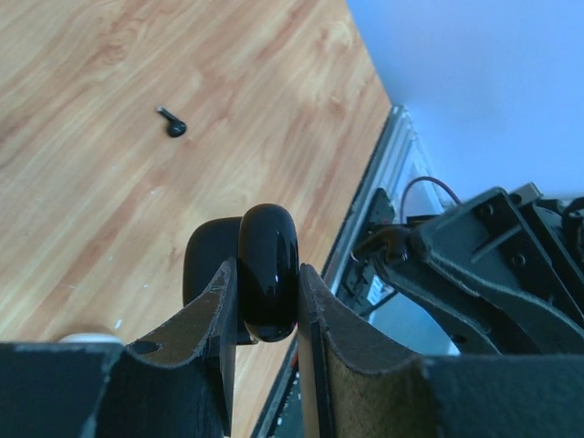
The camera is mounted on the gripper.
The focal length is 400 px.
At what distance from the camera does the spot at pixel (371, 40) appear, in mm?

696 mm

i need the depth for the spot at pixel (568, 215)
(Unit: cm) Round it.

27 cm

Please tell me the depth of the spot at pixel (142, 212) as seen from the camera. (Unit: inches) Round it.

13 in

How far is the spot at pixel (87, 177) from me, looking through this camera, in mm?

302 mm

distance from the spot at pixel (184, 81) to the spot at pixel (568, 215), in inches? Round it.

13 in

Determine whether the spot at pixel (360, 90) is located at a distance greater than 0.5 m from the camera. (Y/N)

Y

